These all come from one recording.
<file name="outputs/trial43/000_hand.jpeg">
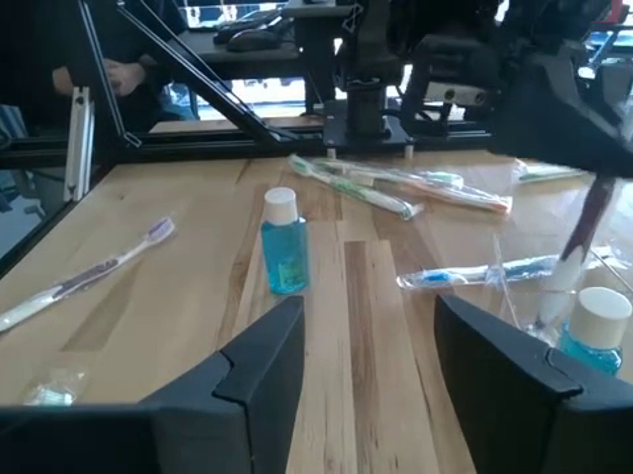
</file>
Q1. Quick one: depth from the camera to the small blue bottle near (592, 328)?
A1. 8 in

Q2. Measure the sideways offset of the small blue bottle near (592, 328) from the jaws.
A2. right 4 in

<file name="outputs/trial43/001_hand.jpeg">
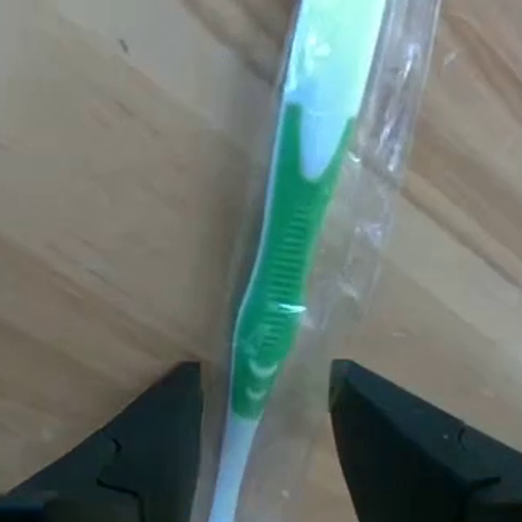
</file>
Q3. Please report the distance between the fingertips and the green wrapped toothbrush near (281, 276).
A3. 1 in

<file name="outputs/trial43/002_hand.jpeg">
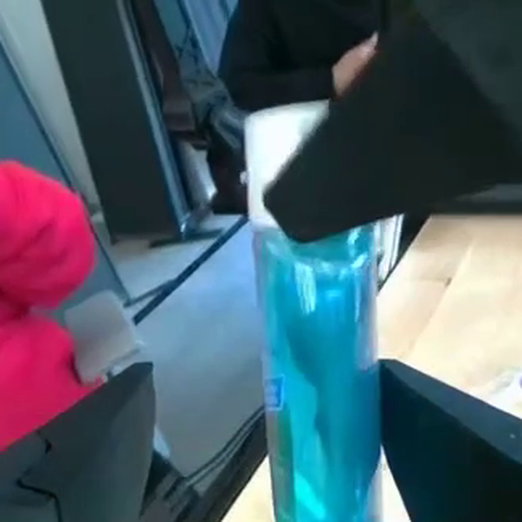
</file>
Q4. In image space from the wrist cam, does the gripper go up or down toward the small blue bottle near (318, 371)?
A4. up

